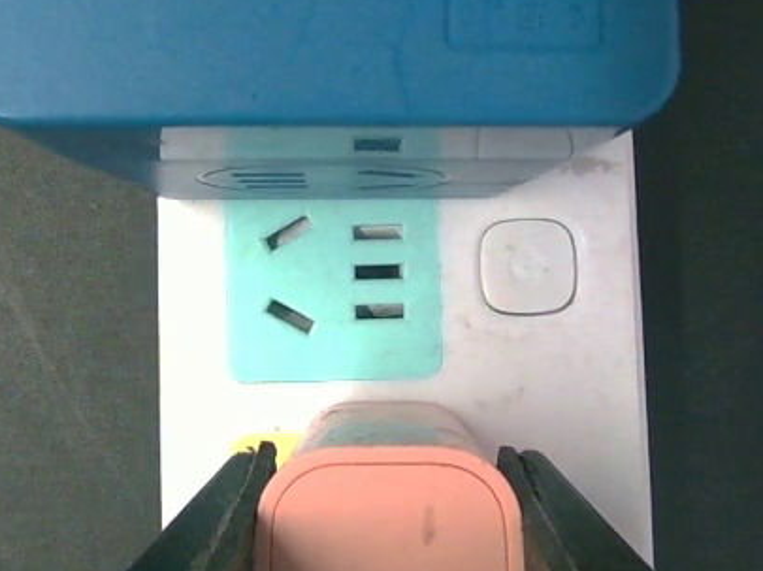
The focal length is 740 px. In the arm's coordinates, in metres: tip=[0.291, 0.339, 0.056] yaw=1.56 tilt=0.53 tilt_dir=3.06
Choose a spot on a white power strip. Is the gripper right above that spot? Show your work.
White power strip: at (551, 381)
Spot straight below the gripper: (386, 488)
Gap right in the image ≈ 0.027 m
Gap up in the image ≈ 0.011 m
Image right, in the arm's axes = (cos(yaw), sin(yaw)) = (cos(1.56), sin(1.56)) = (0.011, 1.000)
Image up, in the arm's axes = (-sin(yaw), cos(yaw)) = (-1.000, 0.011)
Move = gap right × image right + gap up × image up = 0.027 × (0.011, 1.000) + 0.011 × (-1.000, 0.011) = (-0.011, 0.027) m
New position = tip + move = (0.291, 0.339) + (-0.011, 0.027) = (0.280, 0.366) m
Length of the move = √((-0.011)² + 0.027²) = 0.029 m
Lined up (within 0.02 m)? 0.029 ≥ 0.02, so no
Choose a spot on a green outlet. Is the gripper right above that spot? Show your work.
Green outlet: at (332, 281)
Spot straight below the gripper: (386, 488)
Gap right in the image ≈ -0.007 m
Gap up in the image ≈ 0.028 m
Image right, in the arm's axes = (cos(yaw), sin(yaw)) = (cos(1.56), sin(1.56)) = (0.011, 1.000)
Image up, in the arm's axes = (-sin(yaw), cos(yaw)) = (-1.000, 0.011)
Move = gap right × image right + gap up × image up = -0.007 × (0.011, 1.000) + 0.028 × (-1.000, 0.011) = (-0.028, -0.007) m
New position = tip + move = (0.291, 0.339) + (-0.028, -0.007) = (0.263, 0.332) m
Length of the move = √((-0.028)² + (-0.007)²) = 0.029 m
Lined up (within 0.02 m)? 0.029 ≥ 0.02, so no
